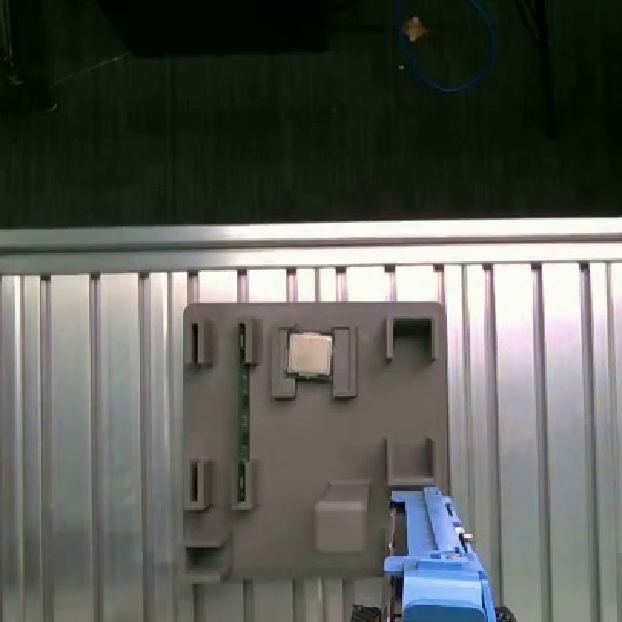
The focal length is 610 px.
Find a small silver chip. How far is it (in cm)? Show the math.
Location: (311, 349)
Edge pixels: (310, 332), (310, 377)
Apparent size = 377 - 332 = 45 px
Physical size ≈ 3.4 cm
Depth = focal length * physical size / apparent size = 610 * 3.4 / 45 = 46.1 cm
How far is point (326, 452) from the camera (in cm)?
47.5
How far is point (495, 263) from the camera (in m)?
0.49
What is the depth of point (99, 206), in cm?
128.7
